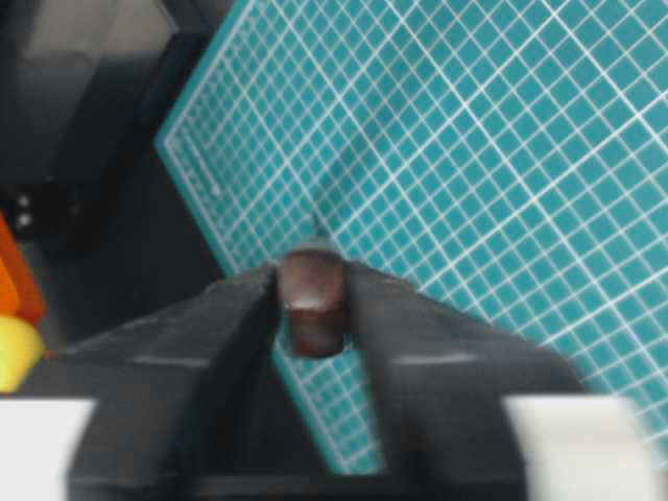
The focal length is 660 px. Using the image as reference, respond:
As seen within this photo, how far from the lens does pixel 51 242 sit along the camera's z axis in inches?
22.03

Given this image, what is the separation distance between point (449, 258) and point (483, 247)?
0.066ft

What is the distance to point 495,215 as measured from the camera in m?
0.306

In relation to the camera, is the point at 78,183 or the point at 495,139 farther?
the point at 78,183

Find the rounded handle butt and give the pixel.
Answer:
(314,307)

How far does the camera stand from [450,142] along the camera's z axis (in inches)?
12.54

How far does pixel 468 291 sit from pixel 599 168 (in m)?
0.085

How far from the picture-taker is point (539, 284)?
295 millimetres

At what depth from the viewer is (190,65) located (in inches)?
17.54

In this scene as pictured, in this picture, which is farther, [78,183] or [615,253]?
[78,183]

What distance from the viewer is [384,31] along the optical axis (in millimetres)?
336

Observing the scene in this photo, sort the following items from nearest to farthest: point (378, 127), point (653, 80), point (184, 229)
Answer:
point (653, 80) < point (378, 127) < point (184, 229)

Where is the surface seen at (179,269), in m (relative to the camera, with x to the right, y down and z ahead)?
(-0.103, 0.017, 0.478)

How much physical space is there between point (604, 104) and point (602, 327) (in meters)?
0.092

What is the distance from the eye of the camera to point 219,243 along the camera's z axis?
442mm

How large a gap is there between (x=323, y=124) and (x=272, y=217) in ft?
0.225

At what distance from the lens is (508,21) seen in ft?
0.952

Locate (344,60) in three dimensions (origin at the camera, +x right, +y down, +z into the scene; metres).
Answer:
(0.012, -0.100, 0.357)
